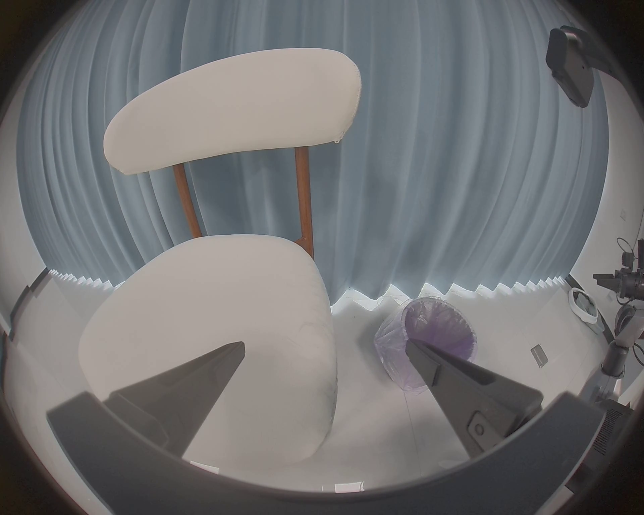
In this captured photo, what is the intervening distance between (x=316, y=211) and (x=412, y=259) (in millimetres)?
471

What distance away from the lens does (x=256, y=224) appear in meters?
0.558

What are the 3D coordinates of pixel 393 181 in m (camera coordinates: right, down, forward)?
(0.215, -0.232, 0.471)

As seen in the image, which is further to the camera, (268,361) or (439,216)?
(439,216)

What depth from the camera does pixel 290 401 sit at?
11.9cm

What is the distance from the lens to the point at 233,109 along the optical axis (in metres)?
0.204

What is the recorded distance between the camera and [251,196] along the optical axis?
492 millimetres

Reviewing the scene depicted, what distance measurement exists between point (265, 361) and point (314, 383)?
0.164ft

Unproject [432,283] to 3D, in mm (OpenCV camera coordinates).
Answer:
(599, 134, 842)

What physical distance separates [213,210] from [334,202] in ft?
1.199

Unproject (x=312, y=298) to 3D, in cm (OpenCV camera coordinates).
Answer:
(-1.1, 5.0, 21.8)

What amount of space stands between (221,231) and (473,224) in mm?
952

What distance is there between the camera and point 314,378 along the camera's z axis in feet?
0.450

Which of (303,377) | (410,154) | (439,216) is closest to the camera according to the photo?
(303,377)

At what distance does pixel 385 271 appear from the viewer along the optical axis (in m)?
0.675

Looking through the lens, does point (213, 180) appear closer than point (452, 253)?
Yes

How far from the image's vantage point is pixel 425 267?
26.62 inches

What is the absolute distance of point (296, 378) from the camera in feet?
0.445

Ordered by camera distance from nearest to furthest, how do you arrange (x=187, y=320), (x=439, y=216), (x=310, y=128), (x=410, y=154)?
(x=187, y=320) → (x=310, y=128) → (x=410, y=154) → (x=439, y=216)

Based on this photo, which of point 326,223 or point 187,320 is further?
point 326,223

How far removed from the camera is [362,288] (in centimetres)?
79.8

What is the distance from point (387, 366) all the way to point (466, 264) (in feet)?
2.270

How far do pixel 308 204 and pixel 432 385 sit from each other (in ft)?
1.309
